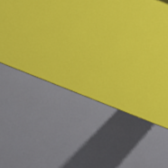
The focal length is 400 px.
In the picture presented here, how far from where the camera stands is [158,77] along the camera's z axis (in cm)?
37.5

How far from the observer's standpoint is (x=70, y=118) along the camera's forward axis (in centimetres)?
130.2

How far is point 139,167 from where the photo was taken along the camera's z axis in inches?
54.00

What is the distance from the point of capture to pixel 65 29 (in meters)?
0.361

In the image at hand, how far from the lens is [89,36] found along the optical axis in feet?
1.189

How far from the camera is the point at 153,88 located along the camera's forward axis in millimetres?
381
